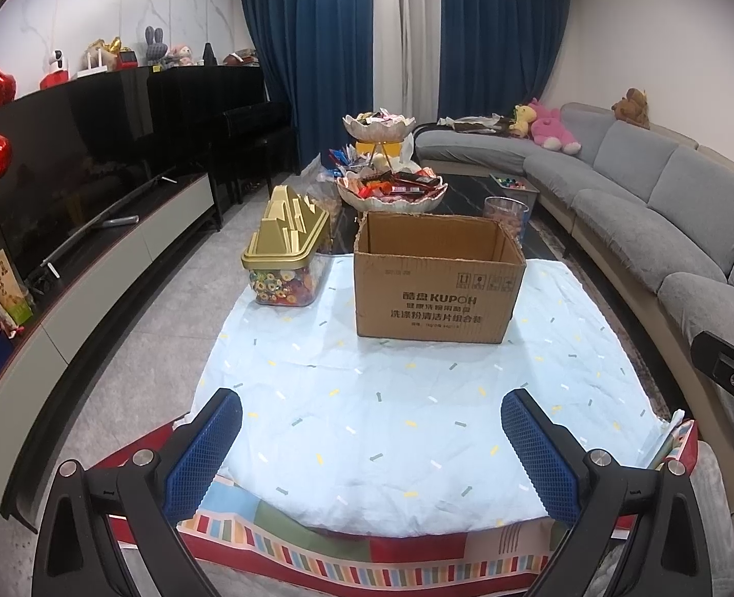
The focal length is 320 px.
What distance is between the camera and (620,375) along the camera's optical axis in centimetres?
39.1

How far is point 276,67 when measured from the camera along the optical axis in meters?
2.223

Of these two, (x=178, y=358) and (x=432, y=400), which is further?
(x=178, y=358)

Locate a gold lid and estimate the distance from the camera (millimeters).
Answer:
[288, 255], 504 millimeters

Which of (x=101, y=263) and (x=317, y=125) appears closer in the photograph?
(x=101, y=263)

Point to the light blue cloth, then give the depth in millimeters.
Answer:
(400, 404), 398 millimeters

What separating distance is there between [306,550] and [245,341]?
0.337 meters

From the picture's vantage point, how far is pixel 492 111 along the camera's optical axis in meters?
2.350

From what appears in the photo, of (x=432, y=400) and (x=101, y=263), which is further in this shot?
(x=101, y=263)

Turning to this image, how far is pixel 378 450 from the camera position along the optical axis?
345 millimetres

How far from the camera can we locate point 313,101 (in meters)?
2.362

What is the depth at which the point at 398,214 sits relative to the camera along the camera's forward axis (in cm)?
51.4

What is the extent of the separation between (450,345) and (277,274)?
1.017 feet

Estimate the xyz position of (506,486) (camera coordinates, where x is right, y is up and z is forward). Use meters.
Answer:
(0.160, -0.217, 0.290)

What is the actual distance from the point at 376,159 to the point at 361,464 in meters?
1.036

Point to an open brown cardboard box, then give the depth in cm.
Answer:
[436, 286], 41.6 cm

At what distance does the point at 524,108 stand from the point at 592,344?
2.595 m

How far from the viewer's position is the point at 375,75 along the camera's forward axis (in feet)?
7.189

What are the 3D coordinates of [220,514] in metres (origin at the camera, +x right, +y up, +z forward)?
(-0.150, -0.218, 0.239)

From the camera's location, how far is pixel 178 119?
1409mm
